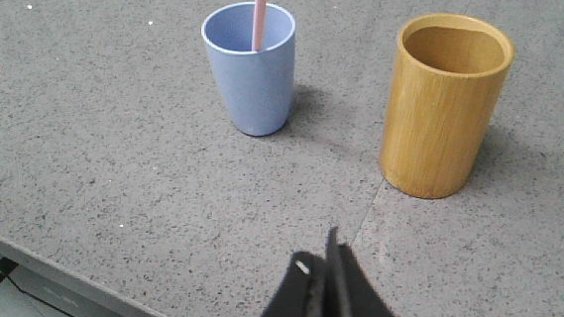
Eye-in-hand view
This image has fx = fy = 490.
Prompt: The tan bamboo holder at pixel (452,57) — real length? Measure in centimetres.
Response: Roughly 14.7 cm

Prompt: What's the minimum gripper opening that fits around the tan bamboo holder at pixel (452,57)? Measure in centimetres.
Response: Roughly 7.7 cm

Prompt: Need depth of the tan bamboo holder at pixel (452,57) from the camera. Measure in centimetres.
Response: Roughly 39.7 cm

